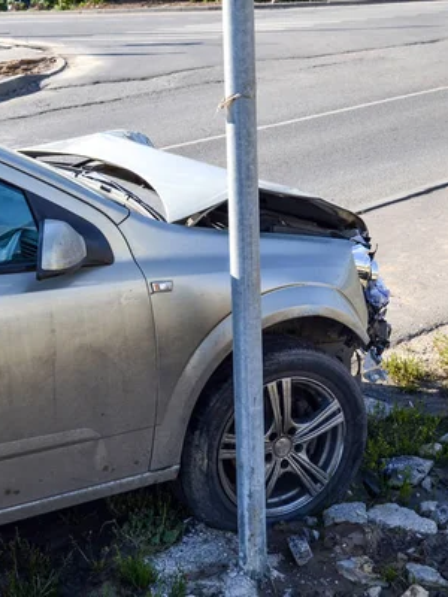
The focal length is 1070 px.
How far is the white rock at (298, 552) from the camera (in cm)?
380.5
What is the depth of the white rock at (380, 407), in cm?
495.7
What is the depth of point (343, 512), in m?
4.06
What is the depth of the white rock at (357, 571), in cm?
376.6
